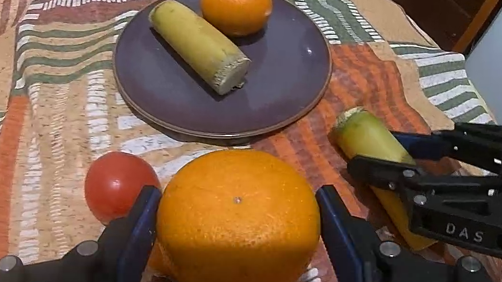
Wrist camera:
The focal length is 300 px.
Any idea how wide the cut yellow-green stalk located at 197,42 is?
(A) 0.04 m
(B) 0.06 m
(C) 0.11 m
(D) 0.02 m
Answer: (A) 0.04 m
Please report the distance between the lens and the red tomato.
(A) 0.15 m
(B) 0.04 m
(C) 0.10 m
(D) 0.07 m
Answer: (A) 0.15 m
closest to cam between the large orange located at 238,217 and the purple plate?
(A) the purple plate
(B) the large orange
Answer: (B) the large orange
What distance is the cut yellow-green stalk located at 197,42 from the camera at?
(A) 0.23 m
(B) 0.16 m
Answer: (A) 0.23 m
